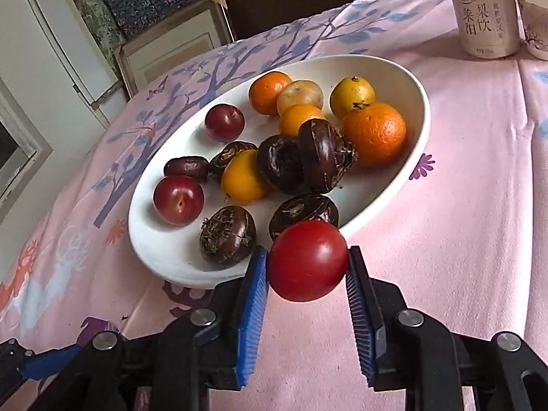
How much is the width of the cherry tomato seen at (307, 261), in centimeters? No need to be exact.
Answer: 3 centimeters
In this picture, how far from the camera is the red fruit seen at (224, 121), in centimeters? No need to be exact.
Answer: 31 centimeters
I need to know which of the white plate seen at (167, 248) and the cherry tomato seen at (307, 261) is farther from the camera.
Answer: the white plate
